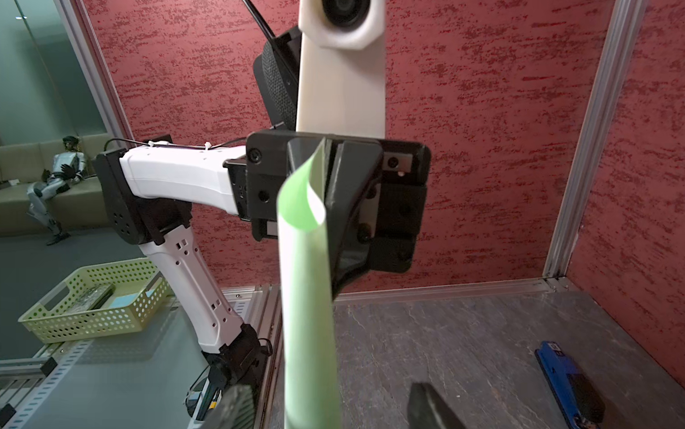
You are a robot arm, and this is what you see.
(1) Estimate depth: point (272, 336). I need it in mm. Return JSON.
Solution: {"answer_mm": 677}
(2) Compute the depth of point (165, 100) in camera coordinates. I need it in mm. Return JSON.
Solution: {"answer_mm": 636}
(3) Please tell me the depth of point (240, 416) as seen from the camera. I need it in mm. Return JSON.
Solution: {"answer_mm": 75}
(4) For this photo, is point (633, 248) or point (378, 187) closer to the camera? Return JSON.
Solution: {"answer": "point (378, 187)"}
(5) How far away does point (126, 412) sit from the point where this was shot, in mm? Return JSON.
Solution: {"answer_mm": 536}
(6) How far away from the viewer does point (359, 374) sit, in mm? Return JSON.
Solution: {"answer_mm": 580}
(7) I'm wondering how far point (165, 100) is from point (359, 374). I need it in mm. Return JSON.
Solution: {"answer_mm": 664}
